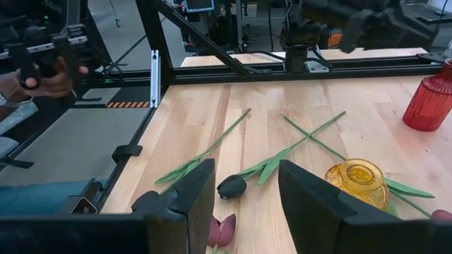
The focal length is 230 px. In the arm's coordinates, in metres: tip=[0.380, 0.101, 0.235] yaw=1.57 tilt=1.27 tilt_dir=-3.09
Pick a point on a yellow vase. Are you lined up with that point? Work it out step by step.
Yellow vase: at (355, 176)
Spot straight below the gripper: below the image
Error right in the image ~ 0.116 m
Error up in the image ~ 0.097 m
Image right, in the arm's axes = (cos(yaw), sin(yaw)) = (cos(1.57), sin(1.57)) = (0.001, 1.000)
Image up, in the arm's axes = (-sin(yaw), cos(yaw)) = (-1.000, 0.001)
Move = error right * image right + error up * image up = 0.116 * (0.001, 1.000) + 0.097 * (-1.000, 0.001) = (-0.097, 0.116) m
New position = tip + move = (0.380, 0.101) + (-0.097, 0.116) = (0.283, 0.217) m
Length of the move = sqrt((-0.097)**2 + 0.116**2) = 0.151 m
Lined up (within 0.02 m)? 0.151 >= 0.02, so no
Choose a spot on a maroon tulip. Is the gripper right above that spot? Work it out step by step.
Maroon tulip: at (222, 232)
Spot straight below the gripper: below the image
Error right in the image ~ -0.050 m
Error up in the image ~ 0.075 m
Image right, in the arm's axes = (cos(yaw), sin(yaw)) = (cos(1.57), sin(1.57)) = (0.001, 1.000)
Image up, in the arm's axes = (-sin(yaw), cos(yaw)) = (-1.000, 0.001)
Move = error right * image right + error up * image up = -0.050 * (0.001, 1.000) + 0.075 * (-1.000, 0.001) = (-0.075, -0.050) m
New position = tip + move = (0.380, 0.101) + (-0.075, -0.050) = (0.305, 0.051) m
Length of the move = sqrt((-0.075)**2 + (-0.050)**2) = 0.090 m
Lined up (within 0.02 m)? 0.090 >= 0.02, so no
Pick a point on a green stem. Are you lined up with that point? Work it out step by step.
Green stem: at (396, 194)
Spot straight below the gripper: below the image
Error right in the image ~ 0.205 m
Error up in the image ~ 0.128 m
Image right, in the arm's axes = (cos(yaw), sin(yaw)) = (cos(1.57), sin(1.57)) = (0.001, 1.000)
Image up, in the arm's axes = (-sin(yaw), cos(yaw)) = (-1.000, 0.001)
Move = error right * image right + error up * image up = 0.205 * (0.001, 1.000) + 0.128 * (-1.000, 0.001) = (-0.128, 0.205) m
New position = tip + move = (0.380, 0.101) + (-0.128, 0.205) = (0.252, 0.306) m
Length of the move = sqrt((-0.128)**2 + 0.205**2) = 0.242 m
Lined up (within 0.02 m)? 0.242 >= 0.02, so no
